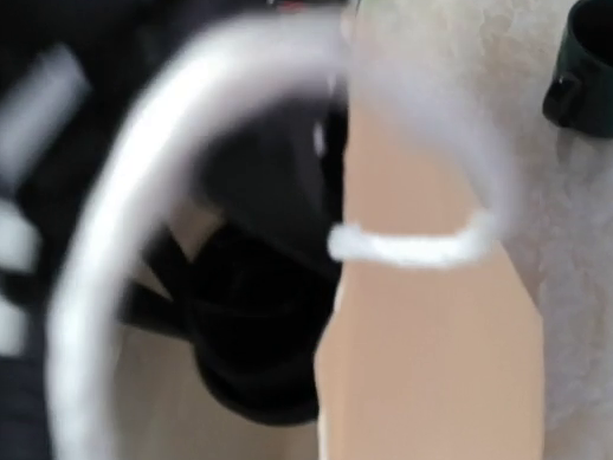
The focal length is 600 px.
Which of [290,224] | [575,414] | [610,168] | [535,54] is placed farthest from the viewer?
[535,54]

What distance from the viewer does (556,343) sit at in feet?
1.295

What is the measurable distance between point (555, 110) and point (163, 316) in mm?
342

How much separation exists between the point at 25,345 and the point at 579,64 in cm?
42.4

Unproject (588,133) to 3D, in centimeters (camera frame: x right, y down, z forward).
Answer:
(22.9, -7.8, 46.0)

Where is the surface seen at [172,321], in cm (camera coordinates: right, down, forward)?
(-4.4, 3.0, 19.6)

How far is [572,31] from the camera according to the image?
41.1 cm

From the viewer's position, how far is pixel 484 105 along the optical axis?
491 mm

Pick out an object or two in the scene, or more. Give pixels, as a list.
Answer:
- white rope handle (256, 40)
- brown bag wall (433, 364)

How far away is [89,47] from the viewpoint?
0.380 ft

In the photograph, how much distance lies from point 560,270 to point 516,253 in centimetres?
3.4

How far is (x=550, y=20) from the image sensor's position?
528 millimetres

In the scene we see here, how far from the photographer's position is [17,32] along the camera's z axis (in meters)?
0.111

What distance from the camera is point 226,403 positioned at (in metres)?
0.194

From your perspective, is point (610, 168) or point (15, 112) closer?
point (15, 112)

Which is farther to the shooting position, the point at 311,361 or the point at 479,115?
the point at 479,115

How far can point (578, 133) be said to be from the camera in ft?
1.536

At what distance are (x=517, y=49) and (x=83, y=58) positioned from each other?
1.580ft
